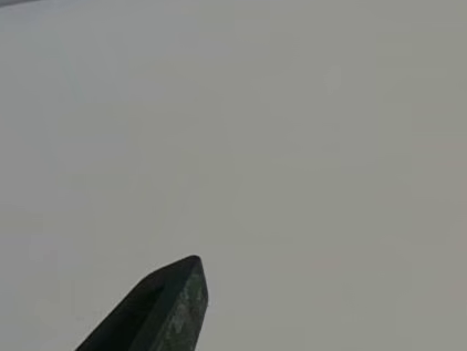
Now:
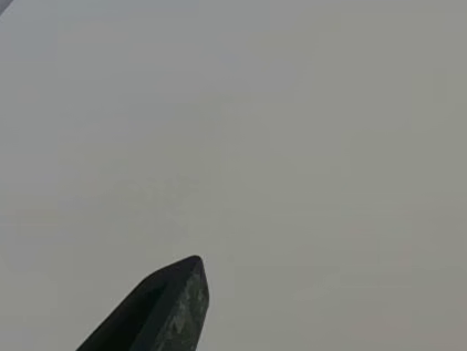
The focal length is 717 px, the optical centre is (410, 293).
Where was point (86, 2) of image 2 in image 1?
out of view
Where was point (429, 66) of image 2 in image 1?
[287, 260]
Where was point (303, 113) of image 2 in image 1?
hidden
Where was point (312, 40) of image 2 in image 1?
[165, 229]
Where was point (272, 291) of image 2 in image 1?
out of view
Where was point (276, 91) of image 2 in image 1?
hidden
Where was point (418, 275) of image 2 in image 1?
out of view
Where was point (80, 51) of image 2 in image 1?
out of view
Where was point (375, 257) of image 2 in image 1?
out of view
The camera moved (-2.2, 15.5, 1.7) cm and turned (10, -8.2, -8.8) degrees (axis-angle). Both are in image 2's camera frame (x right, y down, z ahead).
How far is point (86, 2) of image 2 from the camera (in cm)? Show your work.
Same point in image 1: out of view, so can't triangulate
Estimated depth ~ 44.1 cm
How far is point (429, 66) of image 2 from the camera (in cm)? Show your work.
Same point in image 1: (287, 260)
Lens distortion: small
Corrected for the turn = (287, 260) rotated by (-10, 8.2, 8.8) degrees = (387, 374)
Shift in y = 374 - 66 = 308 px
Pixels from centre = 374 - 293 = 81 px
Depth = (focal length * move down - pixels from centre * move ahead) / shift = (717 * 15.5 - 81 * 1.7) / 308 = (11113.5 - 137.7) / 308 = 10975.8 / 308 = 35.6 cm
